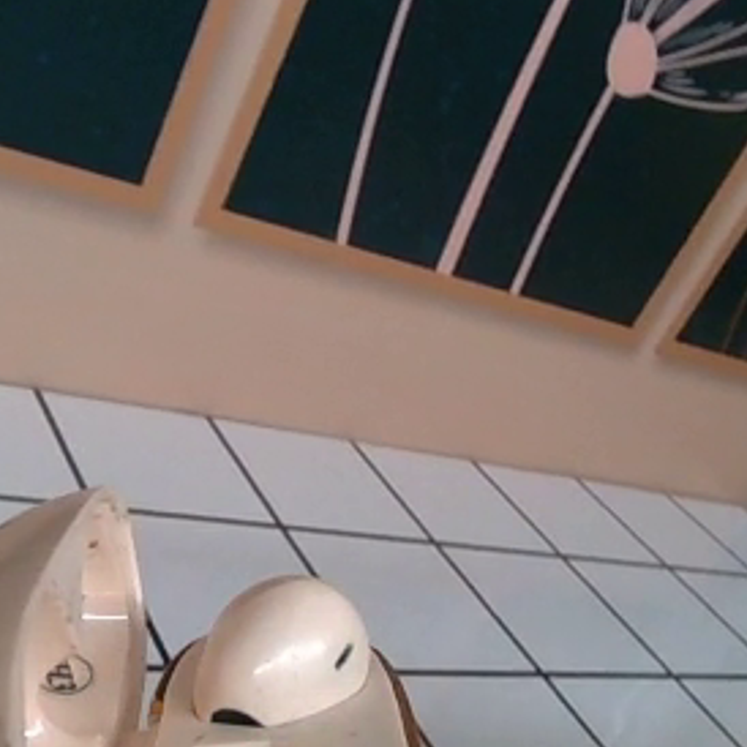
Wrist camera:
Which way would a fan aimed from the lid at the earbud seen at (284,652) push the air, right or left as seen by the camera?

right

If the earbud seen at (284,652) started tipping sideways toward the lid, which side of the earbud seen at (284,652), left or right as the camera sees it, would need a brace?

left

